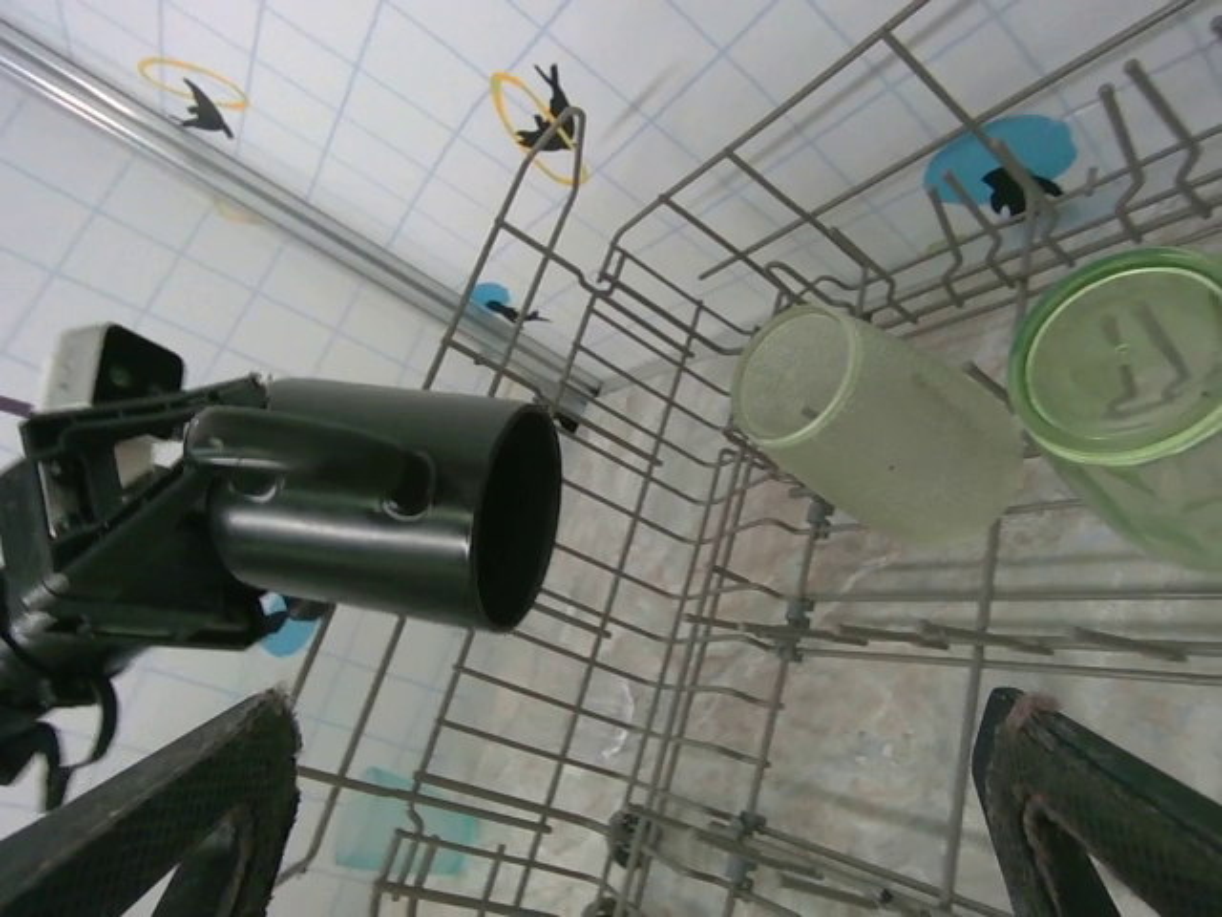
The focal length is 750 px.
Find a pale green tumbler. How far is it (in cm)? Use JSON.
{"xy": [881, 421], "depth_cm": 26.7}
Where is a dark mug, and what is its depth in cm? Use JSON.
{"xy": [384, 507], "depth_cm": 21.8}
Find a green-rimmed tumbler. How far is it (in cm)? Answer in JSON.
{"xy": [1127, 381], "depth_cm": 20.5}
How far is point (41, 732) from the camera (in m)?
0.302
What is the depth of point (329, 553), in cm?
22.8
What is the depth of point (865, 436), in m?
0.266
